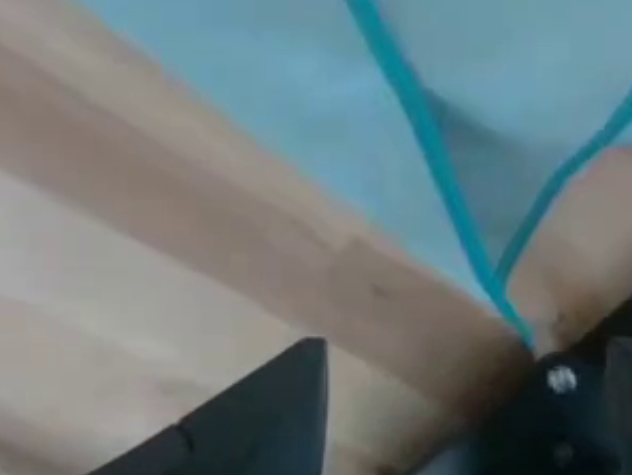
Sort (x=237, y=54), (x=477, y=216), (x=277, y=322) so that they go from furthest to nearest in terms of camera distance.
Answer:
(x=277, y=322) → (x=477, y=216) → (x=237, y=54)

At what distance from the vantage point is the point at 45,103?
208mm

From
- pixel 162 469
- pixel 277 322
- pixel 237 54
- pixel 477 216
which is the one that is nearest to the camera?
pixel 162 469

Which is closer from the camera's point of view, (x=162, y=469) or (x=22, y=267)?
(x=162, y=469)

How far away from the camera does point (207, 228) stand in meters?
0.232

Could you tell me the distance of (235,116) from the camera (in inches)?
8.28

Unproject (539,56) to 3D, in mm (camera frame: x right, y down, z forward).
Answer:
(65, -53, 195)

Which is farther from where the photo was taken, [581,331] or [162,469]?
[581,331]

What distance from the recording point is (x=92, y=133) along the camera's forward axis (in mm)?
214

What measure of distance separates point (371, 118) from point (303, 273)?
6.3cm

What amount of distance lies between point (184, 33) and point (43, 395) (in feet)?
0.502

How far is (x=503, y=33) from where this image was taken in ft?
0.635

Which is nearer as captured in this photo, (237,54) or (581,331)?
(237,54)

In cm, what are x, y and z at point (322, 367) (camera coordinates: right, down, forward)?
(0.1, 1.9, 9.9)

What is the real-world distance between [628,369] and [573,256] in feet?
0.514

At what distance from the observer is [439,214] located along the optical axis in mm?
225

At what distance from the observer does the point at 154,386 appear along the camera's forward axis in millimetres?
272

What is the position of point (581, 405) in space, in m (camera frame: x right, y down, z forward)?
(0.099, 0.063, 0.247)

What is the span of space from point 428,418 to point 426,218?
0.101 meters

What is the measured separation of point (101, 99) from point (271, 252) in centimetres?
7.1

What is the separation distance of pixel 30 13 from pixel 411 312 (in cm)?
15.3

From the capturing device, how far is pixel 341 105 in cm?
20.8

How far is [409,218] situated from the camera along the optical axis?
0.751 feet
